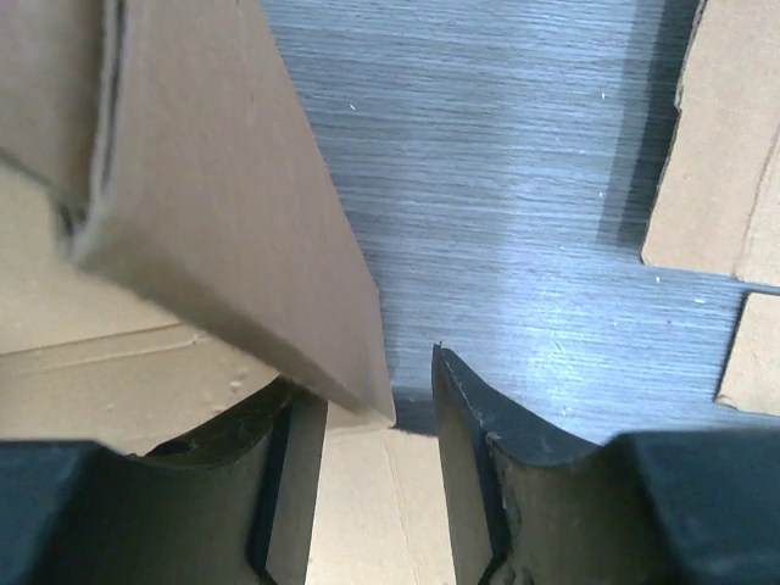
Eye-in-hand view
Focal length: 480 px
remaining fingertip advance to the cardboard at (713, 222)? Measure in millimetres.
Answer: 67 millimetres.
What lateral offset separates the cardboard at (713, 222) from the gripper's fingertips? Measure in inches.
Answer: Right 5.4 inches.
